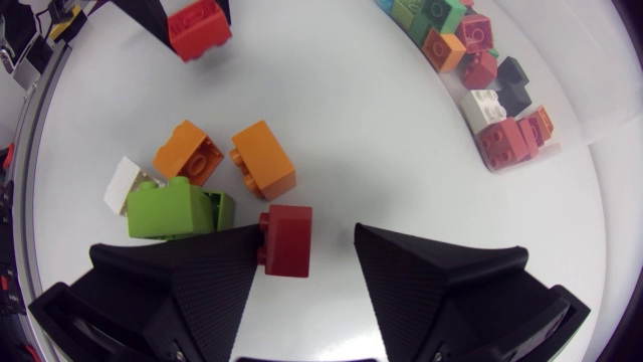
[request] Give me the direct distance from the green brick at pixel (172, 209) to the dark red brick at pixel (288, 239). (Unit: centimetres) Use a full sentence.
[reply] The distance of the green brick at pixel (172, 209) from the dark red brick at pixel (288, 239) is about 5.0 centimetres.
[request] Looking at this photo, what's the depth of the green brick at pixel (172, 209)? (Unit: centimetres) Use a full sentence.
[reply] Measured from the camera, the green brick at pixel (172, 209) is 7.4 centimetres away.
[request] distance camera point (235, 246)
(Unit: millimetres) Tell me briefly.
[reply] In camera coordinates, point (235, 246) has a depth of 81 millimetres.
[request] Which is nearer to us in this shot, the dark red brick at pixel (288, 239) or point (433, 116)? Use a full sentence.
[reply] In this photo, of the dark red brick at pixel (288, 239) and point (433, 116), the one closer to the camera is the dark red brick at pixel (288, 239).
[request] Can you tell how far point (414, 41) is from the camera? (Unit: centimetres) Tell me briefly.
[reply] Point (414, 41) lies at roughly 18.1 centimetres from the camera.
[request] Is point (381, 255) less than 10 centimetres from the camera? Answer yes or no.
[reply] yes
